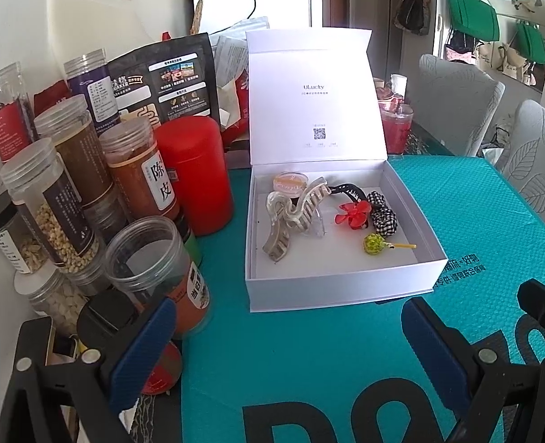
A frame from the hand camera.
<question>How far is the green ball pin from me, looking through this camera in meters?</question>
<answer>0.33 m.</answer>
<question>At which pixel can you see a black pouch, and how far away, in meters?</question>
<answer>(162, 84), 0.37 m</answer>
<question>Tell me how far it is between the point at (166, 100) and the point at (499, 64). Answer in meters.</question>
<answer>2.59 m.</answer>
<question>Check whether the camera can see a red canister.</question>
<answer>Yes.</answer>
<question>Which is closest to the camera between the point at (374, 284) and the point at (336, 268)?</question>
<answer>The point at (374, 284).</answer>
